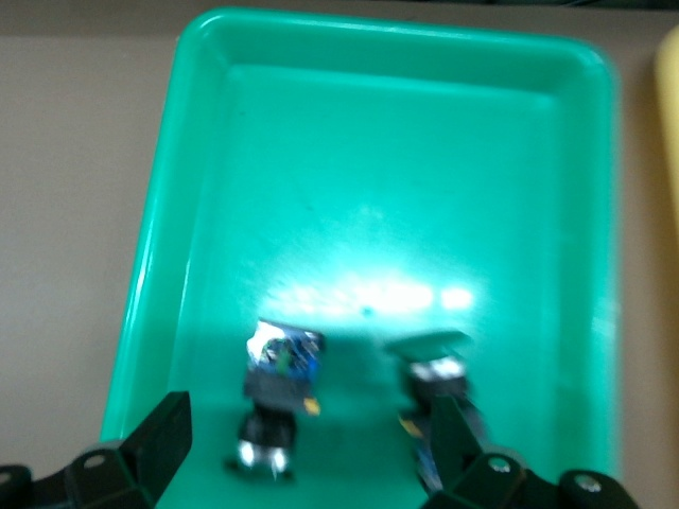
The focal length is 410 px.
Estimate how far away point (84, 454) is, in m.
0.11
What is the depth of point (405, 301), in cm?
23.8
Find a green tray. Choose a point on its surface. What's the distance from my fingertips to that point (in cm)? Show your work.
Where the fingertips would meet: at (315, 405), depth ≈ 16.4 cm
Green tray: at (368, 182), depth ≈ 25.0 cm
Ahead = object depth − fingertip depth = 25.0 − 16.4 = 8.6 cm
Right of the fingertips ≈ 2.7 cm
Down from the fingertips ≈ -10.4 cm
Total distance = √(ahead² + right² + down²) = √(8.6² + 2.7² + (-10.4)²) = 13.8 cm
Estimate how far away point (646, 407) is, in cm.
22.7
